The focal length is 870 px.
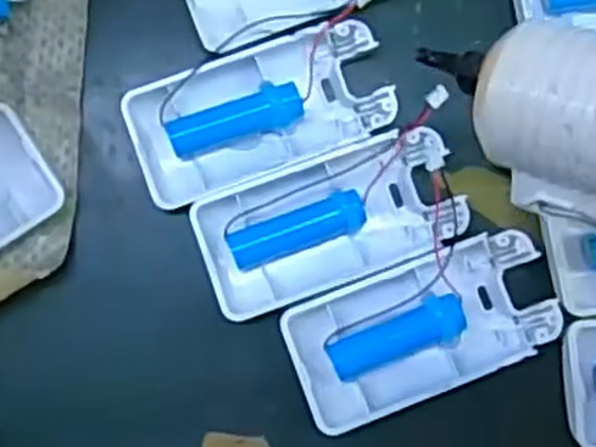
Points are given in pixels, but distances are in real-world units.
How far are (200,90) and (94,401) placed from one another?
0.120 metres

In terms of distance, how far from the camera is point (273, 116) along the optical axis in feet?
1.044

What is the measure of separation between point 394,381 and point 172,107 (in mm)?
127

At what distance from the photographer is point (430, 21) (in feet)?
1.095

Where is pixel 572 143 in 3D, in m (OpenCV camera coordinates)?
(0.065, -0.019, 0.207)

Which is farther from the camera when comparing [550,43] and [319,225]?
[319,225]

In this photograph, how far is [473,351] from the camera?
0.324 metres

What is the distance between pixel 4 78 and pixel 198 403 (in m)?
0.141

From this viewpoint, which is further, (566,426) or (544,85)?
(566,426)

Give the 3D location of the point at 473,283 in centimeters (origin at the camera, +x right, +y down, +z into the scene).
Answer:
(6.5, 2.2, 33.1)

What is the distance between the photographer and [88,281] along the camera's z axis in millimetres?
327

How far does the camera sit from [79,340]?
32.7 cm

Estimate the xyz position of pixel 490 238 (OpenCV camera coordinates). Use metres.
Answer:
(0.070, 0.005, 0.320)

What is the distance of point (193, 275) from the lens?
326mm

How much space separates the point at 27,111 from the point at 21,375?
0.315 ft

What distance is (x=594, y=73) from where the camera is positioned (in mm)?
205

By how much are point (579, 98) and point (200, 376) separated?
0.601ft

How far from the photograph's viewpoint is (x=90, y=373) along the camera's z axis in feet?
1.074

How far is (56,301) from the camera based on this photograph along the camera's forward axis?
326mm

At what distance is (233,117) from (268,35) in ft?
0.108

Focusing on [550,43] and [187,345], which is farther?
[187,345]
